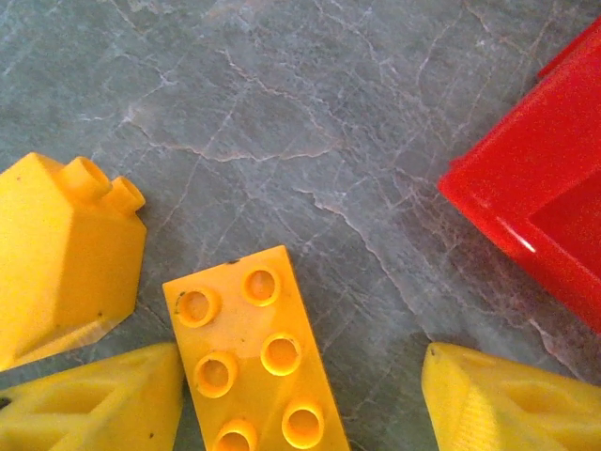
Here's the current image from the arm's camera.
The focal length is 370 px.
To line up with the gripper, the small yellow sloped plastic brick @ (73, 234) must be moved to the right in this image.
The small yellow sloped plastic brick @ (73, 234), compared to the yellow plastic block-shaped lego @ (257, 380), appears on the left side in the image.
The answer for where the small yellow sloped plastic brick @ (73, 234) is vertically in the image relative to the yellow plastic block-shaped lego @ (257, 380) is up.
